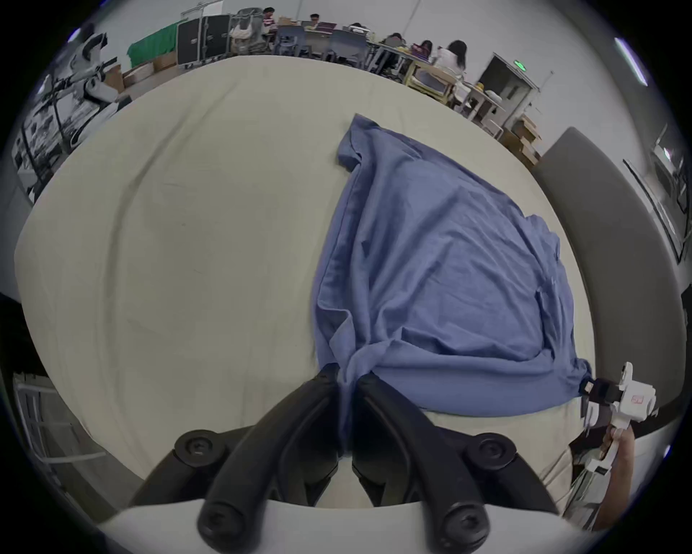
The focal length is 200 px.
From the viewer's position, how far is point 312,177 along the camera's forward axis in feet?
0.820

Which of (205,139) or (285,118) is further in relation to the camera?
(285,118)

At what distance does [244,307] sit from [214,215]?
0.114m

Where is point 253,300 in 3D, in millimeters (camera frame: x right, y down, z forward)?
(-85, 20, 175)

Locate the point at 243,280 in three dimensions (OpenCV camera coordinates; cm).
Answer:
(-9.7, 0.2, 17.8)

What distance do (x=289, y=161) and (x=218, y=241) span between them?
15.3cm

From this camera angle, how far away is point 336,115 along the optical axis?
347mm

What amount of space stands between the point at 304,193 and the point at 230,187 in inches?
3.76

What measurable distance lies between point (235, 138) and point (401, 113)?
1.558ft

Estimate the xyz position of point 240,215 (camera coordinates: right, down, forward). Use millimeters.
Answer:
(-117, -69, 201)

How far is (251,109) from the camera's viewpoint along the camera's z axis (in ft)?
0.977

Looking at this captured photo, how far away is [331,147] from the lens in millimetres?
289

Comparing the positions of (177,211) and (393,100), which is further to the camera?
(393,100)

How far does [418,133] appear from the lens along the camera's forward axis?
0.411 meters

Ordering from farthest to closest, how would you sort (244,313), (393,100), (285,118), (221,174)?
1. (393,100)
2. (285,118)
3. (221,174)
4. (244,313)

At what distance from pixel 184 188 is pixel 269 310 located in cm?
20.3

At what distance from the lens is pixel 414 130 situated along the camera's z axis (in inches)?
16.32

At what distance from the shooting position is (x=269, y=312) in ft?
0.577

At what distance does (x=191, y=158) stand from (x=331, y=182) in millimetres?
222

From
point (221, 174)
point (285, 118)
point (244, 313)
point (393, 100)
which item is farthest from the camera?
point (393, 100)

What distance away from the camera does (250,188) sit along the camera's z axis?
0.218m

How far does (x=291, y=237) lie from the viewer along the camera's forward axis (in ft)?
0.685
